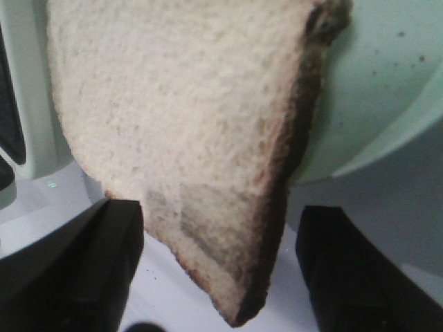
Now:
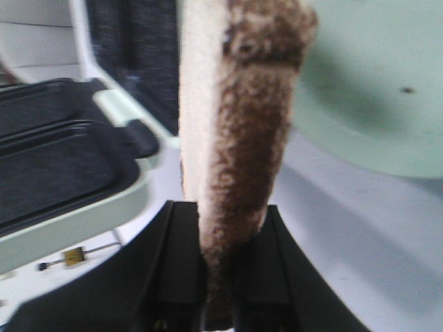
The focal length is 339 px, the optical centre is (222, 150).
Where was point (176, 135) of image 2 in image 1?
[24, 161]
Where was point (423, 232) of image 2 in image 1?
hidden
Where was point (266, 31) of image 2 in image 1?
moved
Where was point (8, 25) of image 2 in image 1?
out of view
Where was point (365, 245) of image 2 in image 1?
hidden
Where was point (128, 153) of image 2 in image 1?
out of view
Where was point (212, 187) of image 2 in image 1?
moved
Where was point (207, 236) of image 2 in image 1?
moved
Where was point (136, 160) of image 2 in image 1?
out of view
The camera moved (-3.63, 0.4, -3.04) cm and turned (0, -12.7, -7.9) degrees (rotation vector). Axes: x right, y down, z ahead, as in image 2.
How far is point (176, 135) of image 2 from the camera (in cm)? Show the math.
In image 1: (24, 161)
Lens distortion: small
Corrected for the turn = (24, 161) rotated by (0, 12.7, 7.9) degrees = (115, 140)
Disparity in x = 115 − 176 = -61 px
Pixels from centre = 115 − 222 = -107 px
Depth = (focal length × move right − pixels from centre × move ahead) / disparity = (339 × (-3.63) − (-107) × (-3.04)) / (-61) = (-1230.57 − 325.28) / (-61) = -1555.85 / (-61) = 25.5 cm
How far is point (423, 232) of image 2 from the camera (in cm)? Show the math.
In image 1: hidden, so can't triangulate
Estimated depth ≈ 16.9 cm
